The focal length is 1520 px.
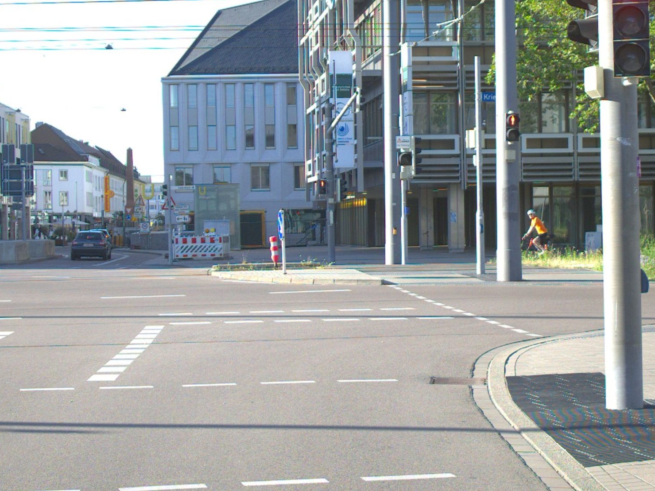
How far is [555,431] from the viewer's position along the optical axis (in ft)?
34.9

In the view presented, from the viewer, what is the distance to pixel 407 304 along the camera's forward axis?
24.3 metres

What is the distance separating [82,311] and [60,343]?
18.0 ft

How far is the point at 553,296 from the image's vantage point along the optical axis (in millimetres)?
25405

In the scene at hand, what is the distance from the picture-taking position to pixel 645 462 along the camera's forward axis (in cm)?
914

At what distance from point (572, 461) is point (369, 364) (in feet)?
18.9

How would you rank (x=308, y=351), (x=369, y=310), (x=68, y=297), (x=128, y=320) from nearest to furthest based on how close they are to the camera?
1. (x=308, y=351)
2. (x=128, y=320)
3. (x=369, y=310)
4. (x=68, y=297)

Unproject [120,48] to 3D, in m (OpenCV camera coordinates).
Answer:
(-5.05, -4.77, 36.98)

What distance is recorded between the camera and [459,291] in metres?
26.8

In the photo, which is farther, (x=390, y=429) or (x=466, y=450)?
(x=390, y=429)

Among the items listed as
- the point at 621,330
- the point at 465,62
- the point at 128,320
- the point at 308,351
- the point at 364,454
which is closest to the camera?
the point at 364,454

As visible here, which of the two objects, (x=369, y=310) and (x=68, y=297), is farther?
(x=68, y=297)

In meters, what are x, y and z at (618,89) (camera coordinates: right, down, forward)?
(11.93, -6.35, 62.18)

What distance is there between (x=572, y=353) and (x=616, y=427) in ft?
17.3

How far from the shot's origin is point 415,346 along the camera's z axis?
1719 cm

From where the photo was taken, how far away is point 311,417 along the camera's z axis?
1127cm

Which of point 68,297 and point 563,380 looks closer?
point 563,380

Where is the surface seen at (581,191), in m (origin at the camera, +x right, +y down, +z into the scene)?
(12.63, -2.68, 75.59)

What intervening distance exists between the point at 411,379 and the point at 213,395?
2.02 meters

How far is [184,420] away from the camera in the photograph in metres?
11.2

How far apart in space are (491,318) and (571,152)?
47.0 m

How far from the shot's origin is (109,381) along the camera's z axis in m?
13.6

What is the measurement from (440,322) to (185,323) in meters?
3.44
